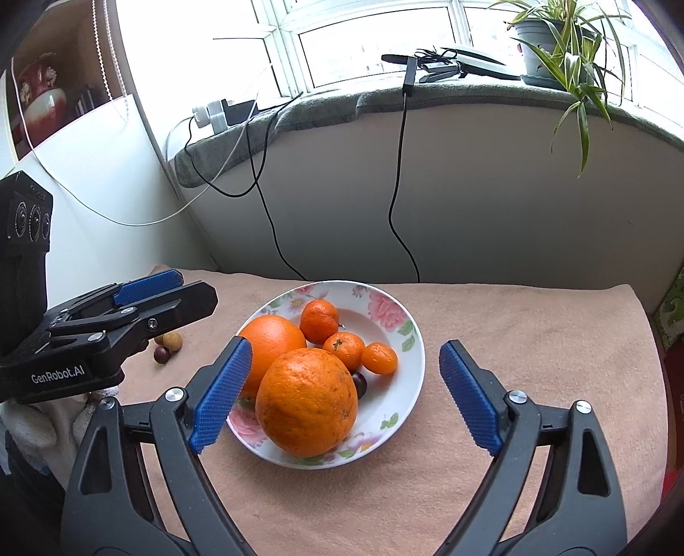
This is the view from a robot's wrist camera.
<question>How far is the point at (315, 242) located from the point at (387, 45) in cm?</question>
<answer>approx 93.2 centimetres</answer>
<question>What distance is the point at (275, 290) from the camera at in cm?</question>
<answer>32.7 centimetres.</answer>
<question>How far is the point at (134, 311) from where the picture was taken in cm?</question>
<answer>I'd estimate 8.6 centimetres.</answer>
